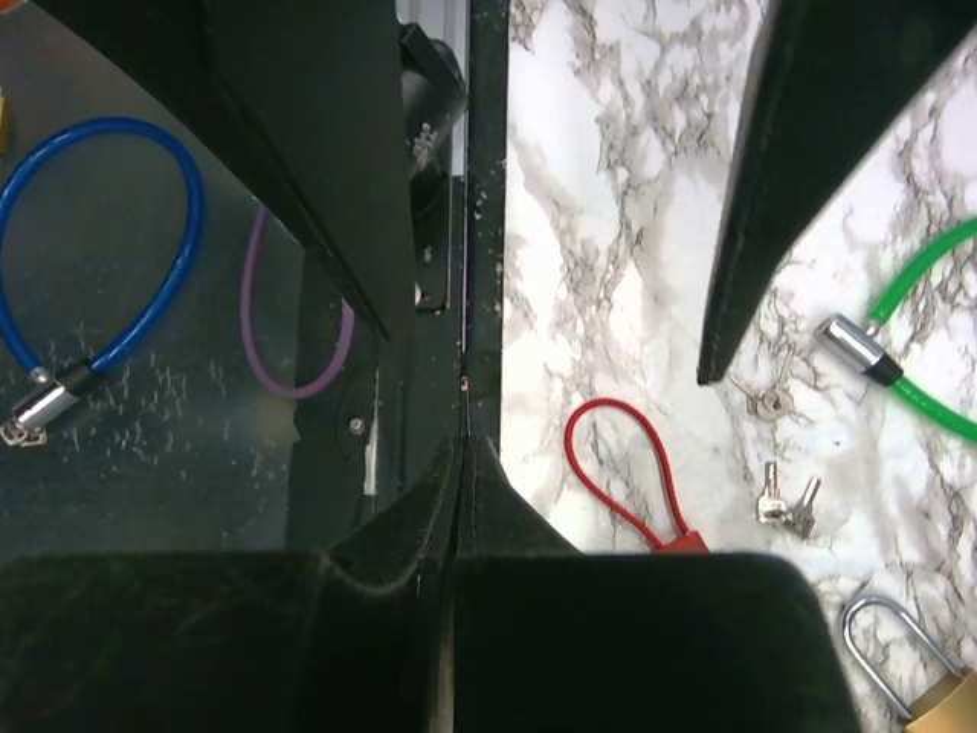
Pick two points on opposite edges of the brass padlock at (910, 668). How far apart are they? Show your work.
True span ≈ 4.6 cm
Opposite edges: (880, 689), (939, 648)
Apparent span = sqrt((939 - 880)^2 + (689 - 648)^2) = 72 px
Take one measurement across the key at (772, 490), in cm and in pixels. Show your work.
True span ≈ 4.0 cm
Opposite edges: (772, 461), (772, 521)
Apparent span = 521 - 461 = 60 px
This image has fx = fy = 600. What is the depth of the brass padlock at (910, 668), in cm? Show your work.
Depth = focal length * true span / apparent span = 600 * 4.6 / 72 = 38.3 cm
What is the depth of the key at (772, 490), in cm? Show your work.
Depth = focal length * true span / apparent span = 600 * 4.0 / 60 = 40.0 cm
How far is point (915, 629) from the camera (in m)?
0.381
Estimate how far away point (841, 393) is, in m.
0.416
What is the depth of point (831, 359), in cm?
42.1
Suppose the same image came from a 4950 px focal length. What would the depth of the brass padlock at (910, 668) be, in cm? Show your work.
Depth = focal length * true span / apparent span = 4950 * 4.6 / 72 = 316.2 cm
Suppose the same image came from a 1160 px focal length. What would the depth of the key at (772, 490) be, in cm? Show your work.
Depth = focal length * true span / apparent span = 1160 * 4.0 / 60 = 77.3 cm
